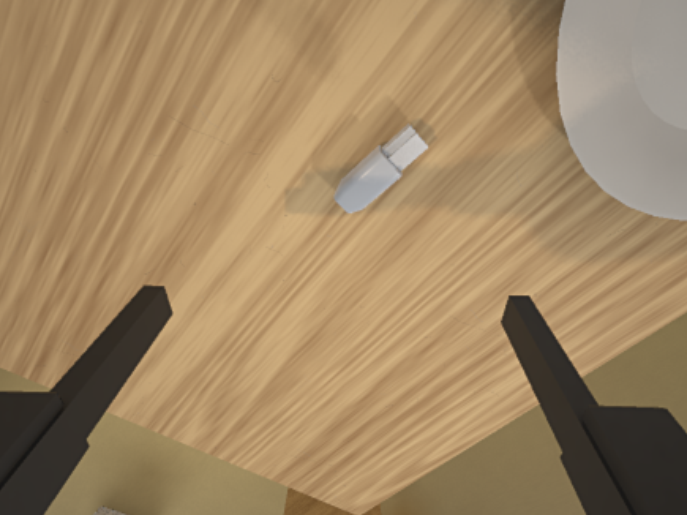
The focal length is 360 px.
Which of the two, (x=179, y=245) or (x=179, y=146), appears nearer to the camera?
(x=179, y=146)

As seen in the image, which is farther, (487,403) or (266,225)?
(487,403)

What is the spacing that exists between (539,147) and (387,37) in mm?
80

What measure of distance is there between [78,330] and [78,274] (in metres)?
0.043

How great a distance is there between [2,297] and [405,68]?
9.59 inches

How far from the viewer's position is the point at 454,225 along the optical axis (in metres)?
0.172

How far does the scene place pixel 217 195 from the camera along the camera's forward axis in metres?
0.170

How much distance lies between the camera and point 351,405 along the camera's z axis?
0.244 metres

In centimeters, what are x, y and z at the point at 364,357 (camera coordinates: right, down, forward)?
(1.3, 6.1, 22.1)

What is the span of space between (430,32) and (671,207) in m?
0.125

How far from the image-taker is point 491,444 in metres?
1.604

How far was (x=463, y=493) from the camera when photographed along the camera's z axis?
5.966 feet

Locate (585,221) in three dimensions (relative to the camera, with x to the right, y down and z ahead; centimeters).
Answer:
(11.9, -1.8, 16.8)

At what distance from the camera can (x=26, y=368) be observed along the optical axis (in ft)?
0.775

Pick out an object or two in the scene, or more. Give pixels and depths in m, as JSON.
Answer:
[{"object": "plug", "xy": [379, 169], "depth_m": 0.145}]

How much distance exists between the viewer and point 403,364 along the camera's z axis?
22.2 centimetres

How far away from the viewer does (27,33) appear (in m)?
0.139
